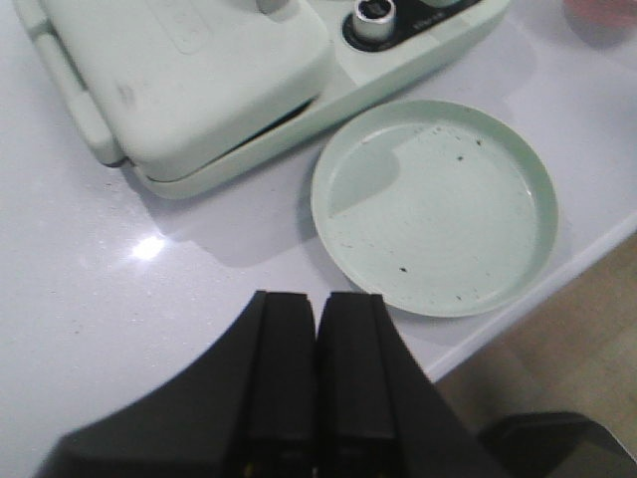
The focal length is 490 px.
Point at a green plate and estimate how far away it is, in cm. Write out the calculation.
Pixel: (434, 203)
Endpoints: (317, 168), (552, 247)
Apparent size = sqrt((552 - 317)^2 + (247 - 168)^2) = 248 px
True size: about 18.4 cm
Depth = focal length * true size / apparent size = 490 * 18.4 / 248 = 36.4 cm
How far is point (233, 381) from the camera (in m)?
0.078
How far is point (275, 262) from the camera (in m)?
0.376
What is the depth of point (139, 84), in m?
0.328
